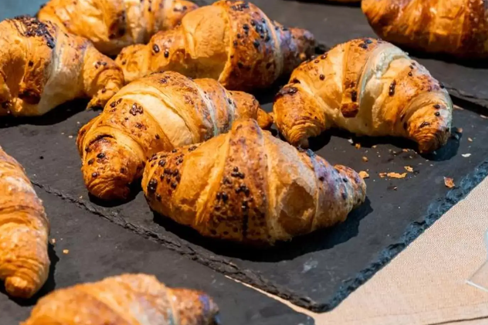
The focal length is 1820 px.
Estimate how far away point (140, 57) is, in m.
1.29
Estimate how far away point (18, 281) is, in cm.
108.8
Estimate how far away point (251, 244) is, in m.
1.14
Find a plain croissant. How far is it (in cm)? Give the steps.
Position in the image: (249, 187)
Endpoints: (143, 181), (364, 196)
Size in pixels = sqrt((364 - 143)**2 + (196 - 181)**2) = 222 px
Physical size ~ 13.7 cm
Distance = focal length * physical size / size in pixels = 1820 * 13.7 / 222 = 112.3 cm
